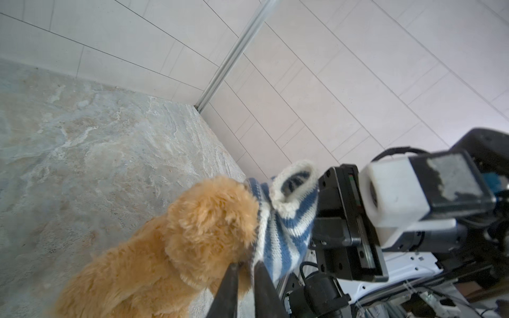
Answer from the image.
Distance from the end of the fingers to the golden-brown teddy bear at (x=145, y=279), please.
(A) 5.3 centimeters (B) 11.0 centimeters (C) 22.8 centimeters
B
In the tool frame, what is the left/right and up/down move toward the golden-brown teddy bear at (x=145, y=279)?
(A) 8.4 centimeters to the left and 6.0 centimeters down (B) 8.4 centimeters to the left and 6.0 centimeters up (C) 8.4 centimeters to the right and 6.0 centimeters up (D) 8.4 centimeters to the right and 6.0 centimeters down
A
